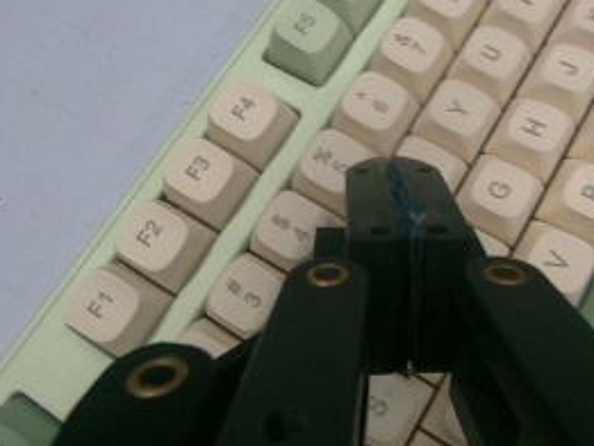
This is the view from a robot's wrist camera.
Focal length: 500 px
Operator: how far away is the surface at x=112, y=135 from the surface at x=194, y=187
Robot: 0.076 metres
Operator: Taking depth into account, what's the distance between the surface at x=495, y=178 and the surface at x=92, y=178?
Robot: 0.134 metres
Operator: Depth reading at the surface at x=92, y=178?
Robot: 0.179 metres
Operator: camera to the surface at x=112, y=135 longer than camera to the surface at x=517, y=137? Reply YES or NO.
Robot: YES
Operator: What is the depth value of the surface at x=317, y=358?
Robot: 0.061 metres
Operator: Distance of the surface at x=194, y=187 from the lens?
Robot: 0.122 metres
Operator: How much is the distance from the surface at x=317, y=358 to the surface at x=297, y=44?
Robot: 0.093 metres
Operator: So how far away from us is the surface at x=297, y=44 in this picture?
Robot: 0.130 metres
